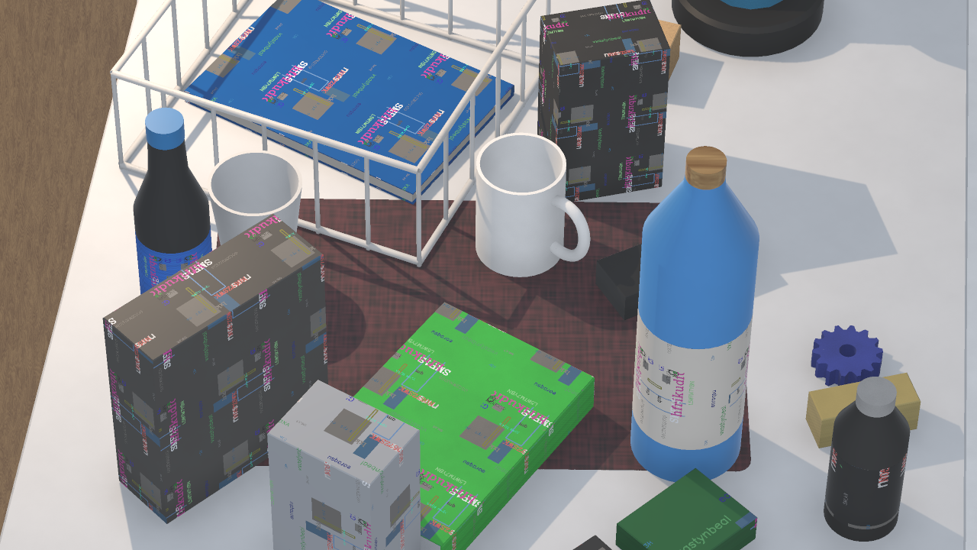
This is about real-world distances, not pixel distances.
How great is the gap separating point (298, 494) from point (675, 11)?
728 mm

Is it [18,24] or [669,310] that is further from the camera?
[18,24]

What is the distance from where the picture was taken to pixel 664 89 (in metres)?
2.91

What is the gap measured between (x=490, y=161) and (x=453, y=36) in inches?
9.64

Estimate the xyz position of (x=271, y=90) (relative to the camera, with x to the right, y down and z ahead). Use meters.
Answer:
(-0.190, -0.161, 3.057)

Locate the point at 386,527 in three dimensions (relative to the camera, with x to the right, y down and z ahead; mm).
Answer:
(-76, 188, 2608)

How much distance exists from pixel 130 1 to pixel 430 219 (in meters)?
0.72

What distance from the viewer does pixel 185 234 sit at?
9.062 feet

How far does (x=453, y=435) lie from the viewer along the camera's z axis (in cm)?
274.9

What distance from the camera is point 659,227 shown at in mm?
2606

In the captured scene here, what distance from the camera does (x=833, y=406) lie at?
2.77 metres

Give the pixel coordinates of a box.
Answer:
[688, 519]

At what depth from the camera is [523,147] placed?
114.59 inches

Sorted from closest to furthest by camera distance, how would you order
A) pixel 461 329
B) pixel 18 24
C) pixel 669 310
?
1. pixel 669 310
2. pixel 461 329
3. pixel 18 24

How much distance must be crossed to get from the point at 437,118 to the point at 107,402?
0.42 m

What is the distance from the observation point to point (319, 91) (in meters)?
3.06

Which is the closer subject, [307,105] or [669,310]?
[669,310]

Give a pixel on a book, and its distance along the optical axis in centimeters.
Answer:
(475, 417), 276.3 centimeters

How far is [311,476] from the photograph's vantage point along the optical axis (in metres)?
2.58
